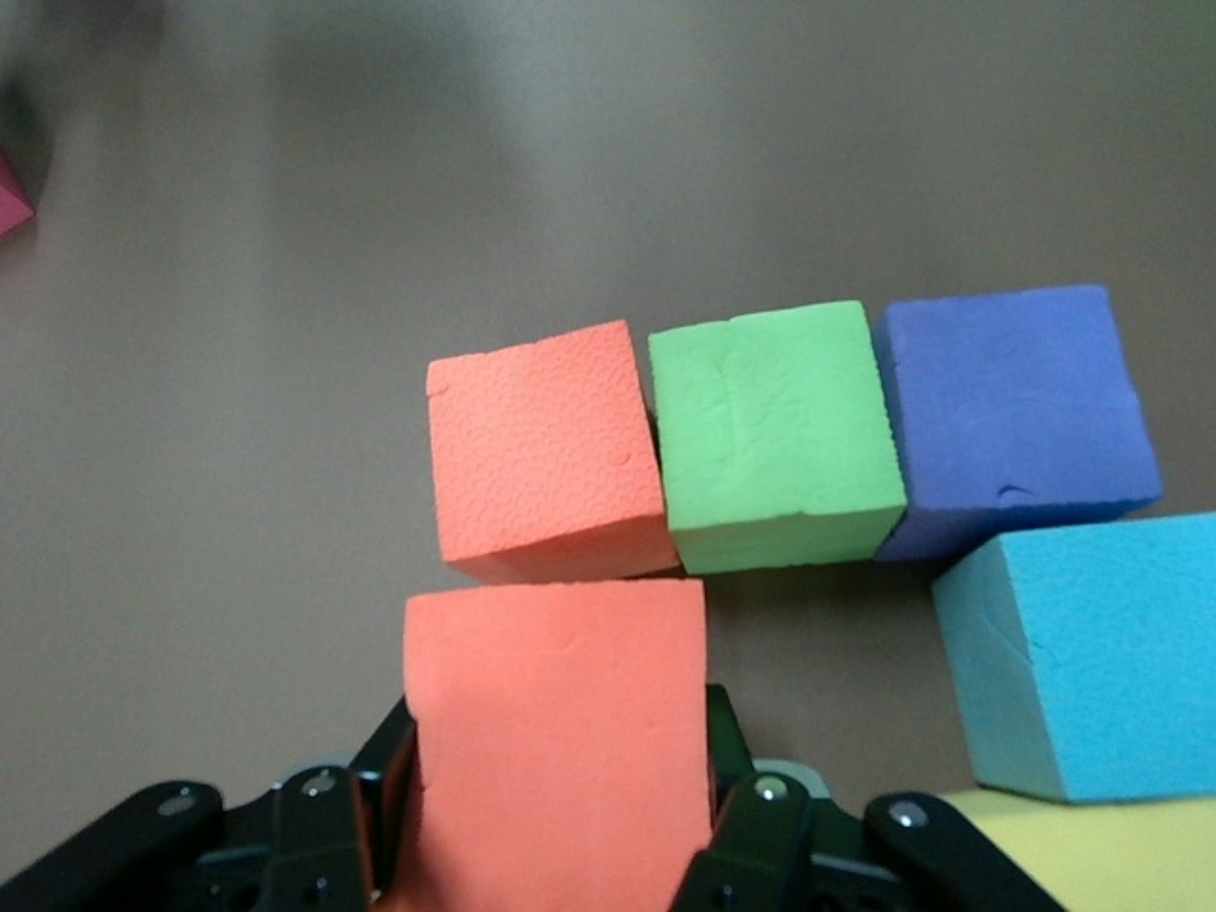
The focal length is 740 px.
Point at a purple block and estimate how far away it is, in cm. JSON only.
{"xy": [1019, 428], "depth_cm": 18.7}
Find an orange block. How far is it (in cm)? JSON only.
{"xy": [542, 447], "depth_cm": 19.8}
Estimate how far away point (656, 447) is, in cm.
19.8
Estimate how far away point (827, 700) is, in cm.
22.4
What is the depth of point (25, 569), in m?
0.275
